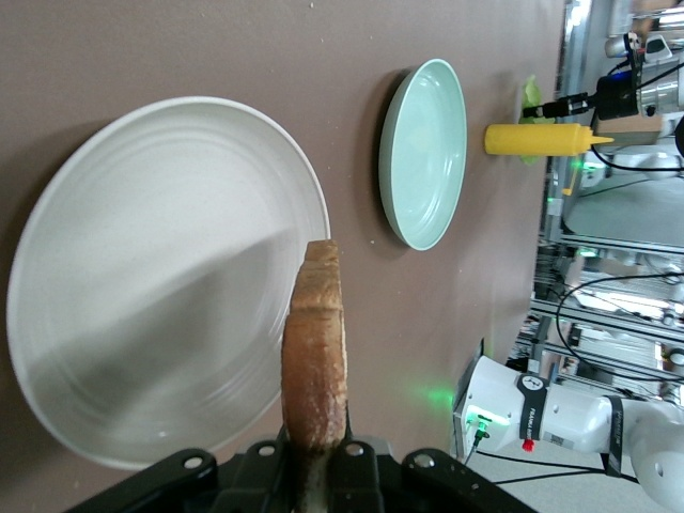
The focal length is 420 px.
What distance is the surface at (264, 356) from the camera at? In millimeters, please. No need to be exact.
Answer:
About 295 millimetres from the camera.
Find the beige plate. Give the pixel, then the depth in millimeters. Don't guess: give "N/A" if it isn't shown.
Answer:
(127, 278), 207 millimetres
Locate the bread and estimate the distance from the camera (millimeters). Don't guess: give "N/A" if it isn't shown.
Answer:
(315, 363), 118 millimetres
